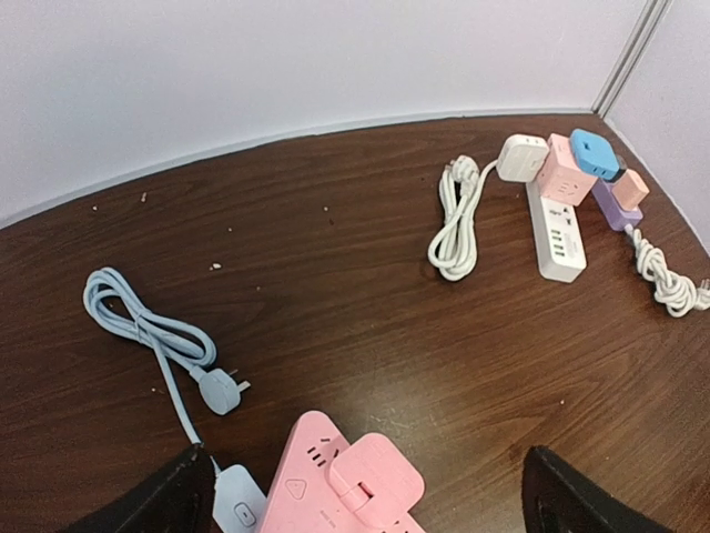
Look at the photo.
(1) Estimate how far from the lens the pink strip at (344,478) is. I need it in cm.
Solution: That's 24 cm.
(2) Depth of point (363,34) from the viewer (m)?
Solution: Maybe 0.41 m.
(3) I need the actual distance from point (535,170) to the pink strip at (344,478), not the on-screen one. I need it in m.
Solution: I'd say 0.40 m.
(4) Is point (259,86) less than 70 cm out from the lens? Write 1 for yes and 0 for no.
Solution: 1
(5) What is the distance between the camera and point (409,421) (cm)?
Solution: Roughly 31 cm from the viewpoint.
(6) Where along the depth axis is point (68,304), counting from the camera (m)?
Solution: Somewhere near 0.33 m.
